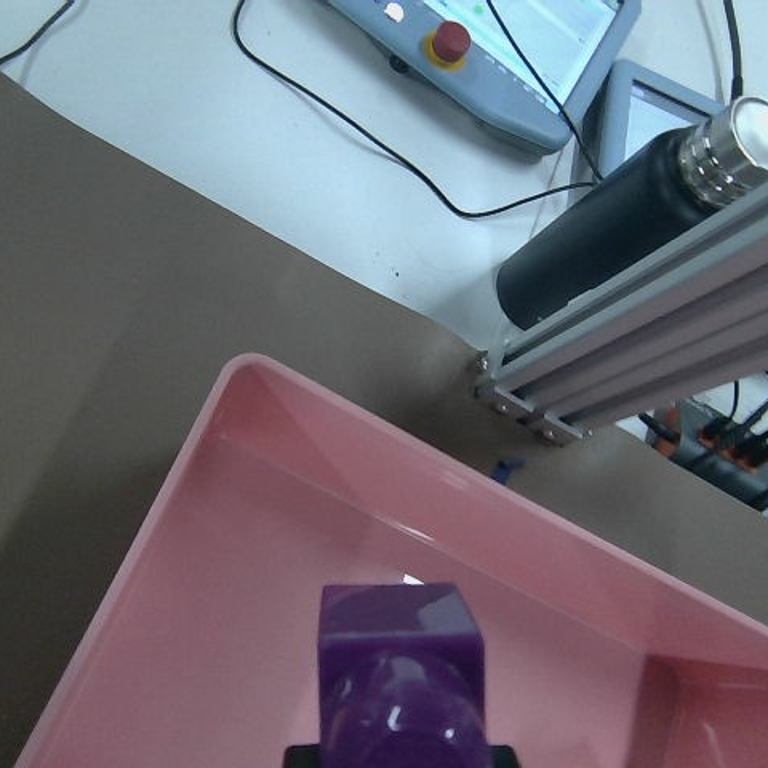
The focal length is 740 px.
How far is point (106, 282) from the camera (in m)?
0.389
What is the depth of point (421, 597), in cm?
16.3
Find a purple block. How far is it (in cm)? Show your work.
Position in the image: (402, 668)
Endpoints: (320, 678), (484, 675)
Size in the image = sqrt((484 - 320)**2 + (678 - 675)**2) = 164 px
Actual size ~ 3.2 cm
Distance from the camera = focal length * actual size / size in the image = 740 * 3.2 / 164 = 14.4 cm
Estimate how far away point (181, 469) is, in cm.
27.6
